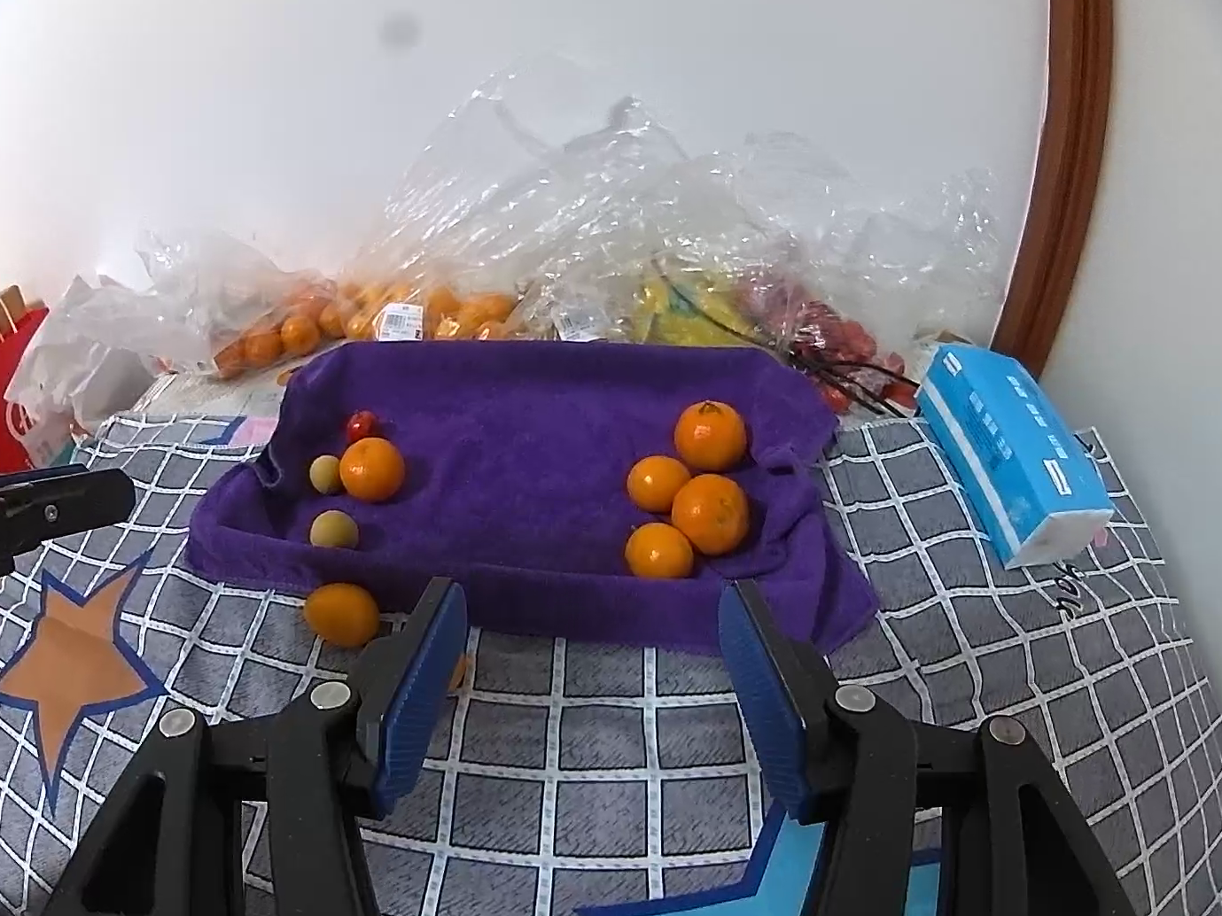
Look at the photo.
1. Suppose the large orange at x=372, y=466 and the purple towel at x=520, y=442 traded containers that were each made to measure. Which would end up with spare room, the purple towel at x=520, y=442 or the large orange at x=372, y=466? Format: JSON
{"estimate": "the large orange"}
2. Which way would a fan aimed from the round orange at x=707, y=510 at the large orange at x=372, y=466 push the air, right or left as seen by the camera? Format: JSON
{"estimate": "left"}
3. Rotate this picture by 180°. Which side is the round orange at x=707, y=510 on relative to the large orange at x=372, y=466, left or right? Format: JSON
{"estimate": "left"}
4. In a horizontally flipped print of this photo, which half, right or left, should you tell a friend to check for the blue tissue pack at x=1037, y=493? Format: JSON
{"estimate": "left"}
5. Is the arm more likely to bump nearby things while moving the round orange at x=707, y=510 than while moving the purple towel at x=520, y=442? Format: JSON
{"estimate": "no"}
